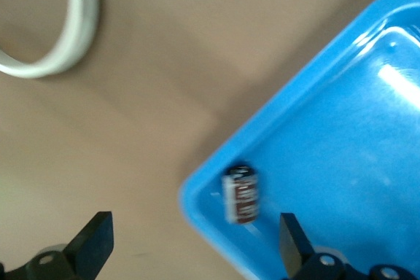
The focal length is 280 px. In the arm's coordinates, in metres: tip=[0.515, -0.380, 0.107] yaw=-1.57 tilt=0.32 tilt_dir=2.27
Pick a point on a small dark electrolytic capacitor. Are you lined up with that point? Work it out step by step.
Small dark electrolytic capacitor: pixel (242, 194)
Going straight down, the gripper lands at: (226, 164)
Gap right in the image ≈ 0.014 m
Gap up in the image ≈ -0.030 m
Image right, in the arm's axes = (cos(yaw), sin(yaw)) = (cos(-1.57), sin(-1.57)) = (0.001, -1.000)
Image up, in the arm's axes = (-sin(yaw), cos(yaw)) = (1.000, 0.001)
Move = gap right × image right + gap up × image up = 0.014 × (0.001, -1.000) + (-0.030) × (1.000, 0.001) = (-0.030, -0.014) m
New position = tip + move = (0.515, -0.380) + (-0.030, -0.014) = (0.485, -0.394) m
Distance to move = √((-0.030)² + (-0.014)²) = 0.033 m
Lined up (within 0.02 m)? 0.033 ≥ 0.02, so no
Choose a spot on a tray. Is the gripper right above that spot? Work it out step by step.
Tray: pixel (357, 162)
Going straight down, the gripper lands at: (226, 164)
Gap right in the image ≈ 0.109 m
Gap up in the image ≈ 0.002 m
Image right, in the arm's axes = (cos(yaw), sin(yaw)) = (cos(-1.57), sin(-1.57)) = (0.001, -1.000)
Image up, in the arm's axes = (-sin(yaw), cos(yaw)) = (1.000, 0.001)
Move = gap right × image right + gap up × image up = 0.109 × (0.001, -1.000) + 0.002 × (1.000, 0.001) = (0.002, -0.109) m
New position = tip + move = (0.515, -0.380) + (0.002, -0.109) = (0.517, -0.489) m
Distance to move = √(0.002² + (-0.109)²) = 0.109 m
Lined up (within 0.02 m)? 0.109 ≥ 0.02, so no
